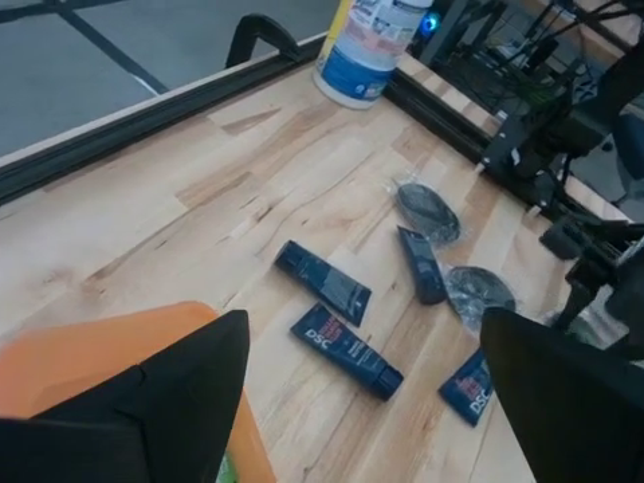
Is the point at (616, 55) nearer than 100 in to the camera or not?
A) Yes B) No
A)
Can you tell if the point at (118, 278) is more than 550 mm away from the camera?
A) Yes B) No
B)
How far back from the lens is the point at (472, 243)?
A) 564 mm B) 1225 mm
A)
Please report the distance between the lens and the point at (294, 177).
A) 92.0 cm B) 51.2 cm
B)
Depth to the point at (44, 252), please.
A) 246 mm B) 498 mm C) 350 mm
C)
